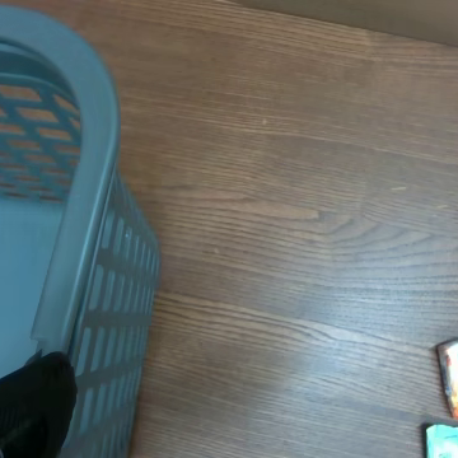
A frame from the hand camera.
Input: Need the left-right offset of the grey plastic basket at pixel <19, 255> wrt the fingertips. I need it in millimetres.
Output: Left 276 mm.
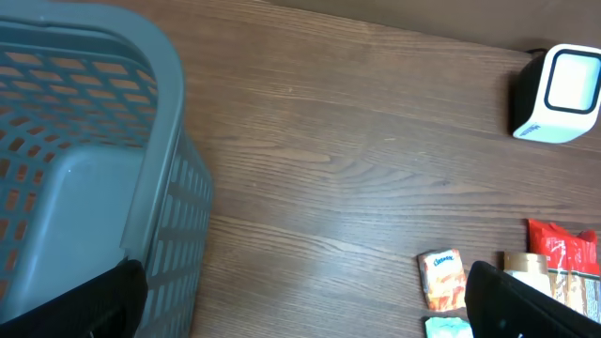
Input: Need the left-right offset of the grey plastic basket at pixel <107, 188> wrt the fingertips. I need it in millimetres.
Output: Left 274 mm.
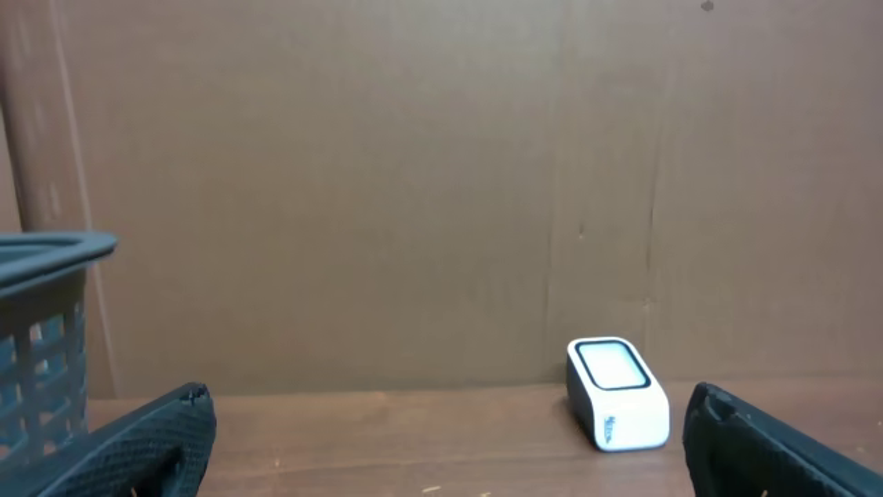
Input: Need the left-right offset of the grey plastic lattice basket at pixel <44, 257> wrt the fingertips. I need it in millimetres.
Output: Left 202 mm.
